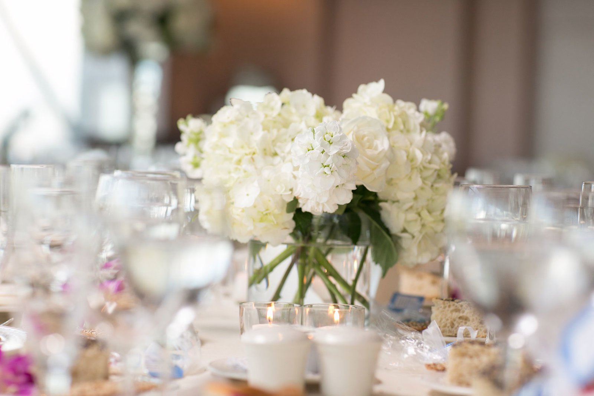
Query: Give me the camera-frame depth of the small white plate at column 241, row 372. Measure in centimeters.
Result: 88.6 centimeters.
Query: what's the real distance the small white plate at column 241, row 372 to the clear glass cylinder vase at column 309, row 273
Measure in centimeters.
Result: 29.7 centimeters.
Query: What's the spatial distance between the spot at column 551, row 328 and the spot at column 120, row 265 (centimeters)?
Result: 35.8 centimeters.
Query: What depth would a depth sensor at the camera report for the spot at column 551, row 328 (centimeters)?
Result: 76.6 centimeters.
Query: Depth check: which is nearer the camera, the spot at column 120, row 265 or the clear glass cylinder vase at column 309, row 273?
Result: The spot at column 120, row 265.
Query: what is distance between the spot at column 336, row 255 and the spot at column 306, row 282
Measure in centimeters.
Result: 5.0 centimeters.
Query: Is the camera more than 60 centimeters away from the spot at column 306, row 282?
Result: Yes.
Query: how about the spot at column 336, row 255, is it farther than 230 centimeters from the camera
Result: No.
